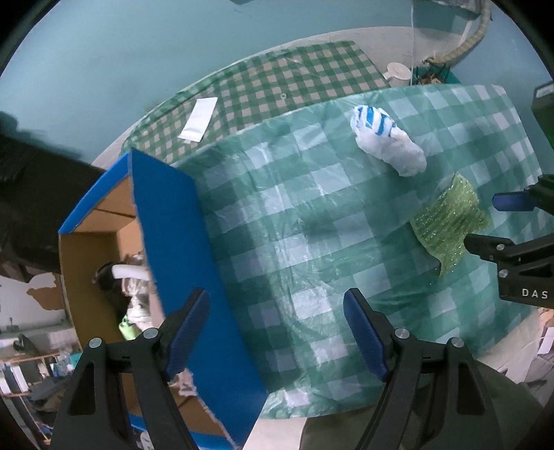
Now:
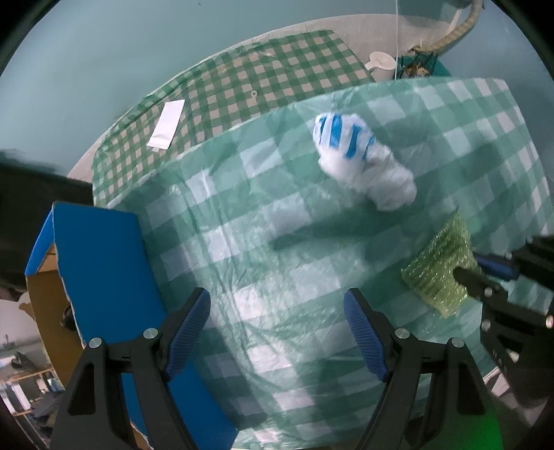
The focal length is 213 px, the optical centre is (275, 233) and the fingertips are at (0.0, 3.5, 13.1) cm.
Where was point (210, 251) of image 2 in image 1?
[266, 206]
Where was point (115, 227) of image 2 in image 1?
[178, 184]
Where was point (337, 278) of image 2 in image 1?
[370, 229]
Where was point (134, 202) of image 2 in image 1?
[191, 168]
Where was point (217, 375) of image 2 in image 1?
[258, 326]
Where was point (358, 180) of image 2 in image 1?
[385, 151]
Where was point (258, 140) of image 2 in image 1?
[307, 124]
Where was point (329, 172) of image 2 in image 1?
[365, 146]
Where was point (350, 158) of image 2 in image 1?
[380, 135]
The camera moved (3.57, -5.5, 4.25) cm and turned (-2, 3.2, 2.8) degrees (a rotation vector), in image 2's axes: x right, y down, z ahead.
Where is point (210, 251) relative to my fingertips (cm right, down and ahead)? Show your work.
Same point in image 1: (266, 206)
Lens distortion: small
With the camera's turn undone = (266, 206) rotated by (2, -3.2, -2.8) degrees = (252, 199)
Parallax in y = 199 - 251 = -52 px
Pixels from centre = 199 - 233 = -34 px
Depth = (focal length * move down - pixels from centre * move ahead) / parallax = (213 * (-5.5) - (-34) * 4.25) / (-52) = (-1171.5 - (-144.5)) / (-52) = -1027 / (-52) = 19.8 cm
Right of the camera ≈ -6.3 cm
Down from the camera ≈ 1.7 cm
From the fingertips = (right, down, depth) - fingertips = (-6.3, 1.7, 19.8) - (0.0, 3.5, 13.1) = (-6.3, -1.8, 6.7) cm
Between the fingers? no
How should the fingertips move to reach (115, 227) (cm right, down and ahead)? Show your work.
Same point in image 1: (178, 184)
Lens distortion: too large to triangulate
Estimated depth ≈ 17.3 cm
Right of the camera ≈ -16.4 cm
Down from the camera ≈ -0.6 cm
From the fingertips = (right, down, depth) - fingertips = (-16.4, -0.6, 17.3) - (0.0, 3.5, 13.1) = (-16.4, -4.1, 4.2) cm
Between the fingers? no
